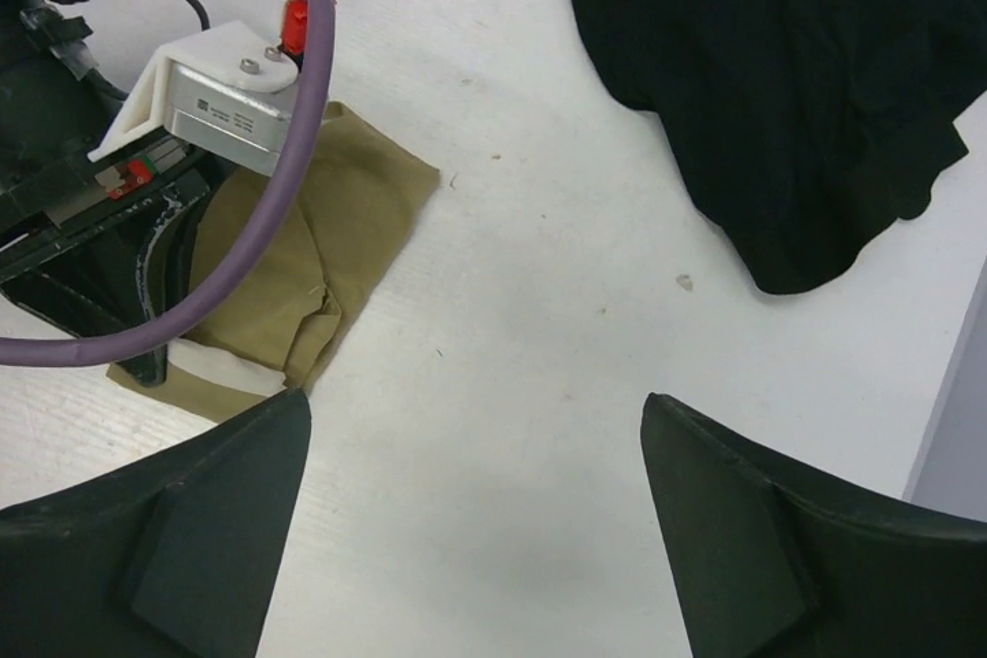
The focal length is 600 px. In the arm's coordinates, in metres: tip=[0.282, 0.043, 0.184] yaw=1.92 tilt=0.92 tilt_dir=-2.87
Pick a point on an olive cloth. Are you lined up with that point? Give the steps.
Olive cloth: pixel (287, 315)
Spot straight below the gripper: (442, 376)
Error right in the image ~ -0.081 m
Error up in the image ~ 0.032 m
Image right, in the arm's axes = (cos(yaw), sin(yaw)) = (cos(1.92), sin(1.92)) = (-0.342, 0.940)
Image up, in the arm's axes = (-sin(yaw), cos(yaw)) = (-0.940, -0.342)
Move = error right * image right + error up * image up = -0.081 * (-0.342, 0.940) + 0.032 * (-0.940, -0.342) = (-0.002, -0.087) m
Target = tip + move = (0.282, 0.043) + (-0.002, -0.087) = (0.280, -0.044) m
Distance to move = sqrt((-0.002)**2 + (-0.087)**2) = 0.087 m
Lined up (within 0.02 m)? 0.087 >= 0.02, so no
